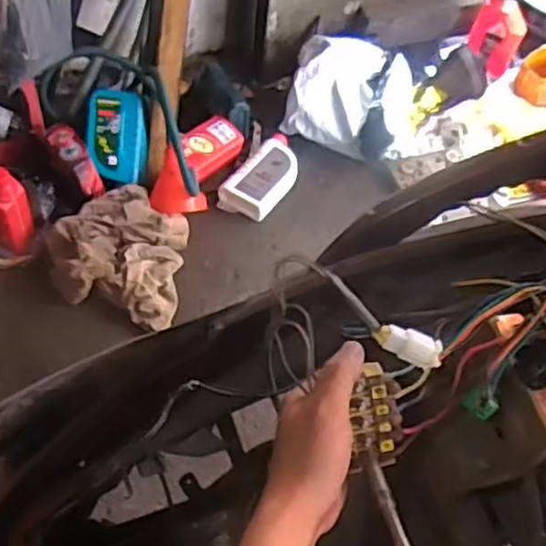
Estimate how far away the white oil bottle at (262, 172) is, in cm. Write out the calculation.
Opposite edges: (218, 208), (287, 139)
True span ≈ 22.0 cm
Span in the image = sqrt((287 - 218)^2 + (208 - 139)^2) = 98 px
Focal length ≈ 680 px
Distance from the camera = focal length * true span / span in the image = 680 * 22.0 / 98 = 152.7 cm
